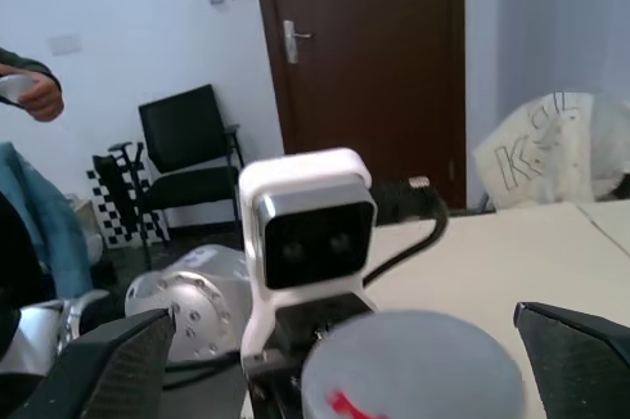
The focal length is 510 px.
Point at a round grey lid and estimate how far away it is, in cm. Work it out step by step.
Location: (414, 396)
Endpoints: (302, 397), (523, 397)
Apparent size = 523 - 302 = 221 px
Physical size ≈ 4.9 cm
Distance from the camera = focal length × physical size / apparent size = 510 × 4.9 / 221 = 11.3 cm
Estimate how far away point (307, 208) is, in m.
0.18
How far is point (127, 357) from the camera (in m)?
0.08
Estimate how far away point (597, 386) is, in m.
0.08
